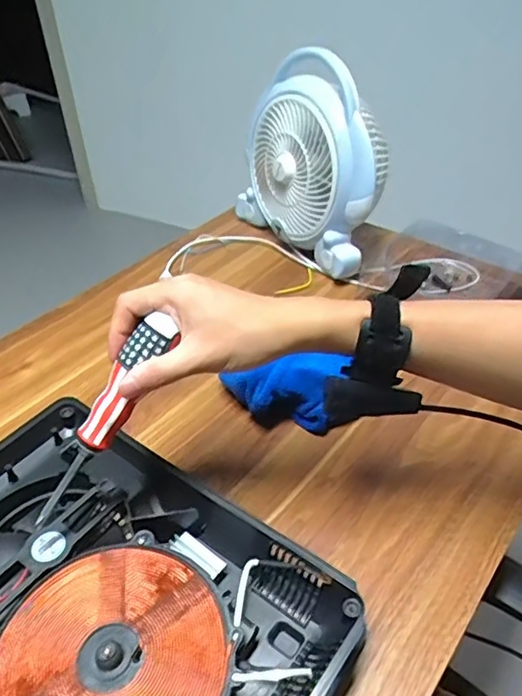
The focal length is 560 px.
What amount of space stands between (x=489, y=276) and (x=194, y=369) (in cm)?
54.9

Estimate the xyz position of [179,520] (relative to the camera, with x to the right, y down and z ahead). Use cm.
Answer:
(-6.8, 14.3, 46.1)

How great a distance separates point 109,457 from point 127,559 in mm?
124

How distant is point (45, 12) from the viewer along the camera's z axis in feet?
7.908

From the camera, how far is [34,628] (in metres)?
0.379

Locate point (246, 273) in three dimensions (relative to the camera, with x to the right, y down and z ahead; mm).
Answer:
(-23, -116, 876)

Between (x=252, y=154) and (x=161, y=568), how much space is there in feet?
2.219

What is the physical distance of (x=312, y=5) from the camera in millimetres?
1143

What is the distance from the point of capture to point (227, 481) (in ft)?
1.736

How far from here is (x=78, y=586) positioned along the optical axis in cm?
39.9

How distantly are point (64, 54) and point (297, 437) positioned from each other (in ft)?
8.132

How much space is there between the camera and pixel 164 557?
415 mm

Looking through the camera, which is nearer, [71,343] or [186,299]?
[186,299]

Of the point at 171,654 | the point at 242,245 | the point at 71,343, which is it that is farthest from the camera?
the point at 242,245

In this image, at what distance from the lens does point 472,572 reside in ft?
1.509

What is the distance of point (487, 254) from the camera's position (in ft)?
2.634

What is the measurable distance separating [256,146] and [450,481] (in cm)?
59.0

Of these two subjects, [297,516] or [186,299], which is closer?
[186,299]

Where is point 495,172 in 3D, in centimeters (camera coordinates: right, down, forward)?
(27.0, -20.2, 64.2)

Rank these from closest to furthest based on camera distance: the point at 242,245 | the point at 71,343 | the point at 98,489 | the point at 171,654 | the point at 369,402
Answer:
1. the point at 171,654
2. the point at 369,402
3. the point at 98,489
4. the point at 71,343
5. the point at 242,245

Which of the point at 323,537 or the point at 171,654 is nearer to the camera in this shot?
the point at 171,654

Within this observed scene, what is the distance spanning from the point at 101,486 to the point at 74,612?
11.2 cm

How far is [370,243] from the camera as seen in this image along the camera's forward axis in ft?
2.897
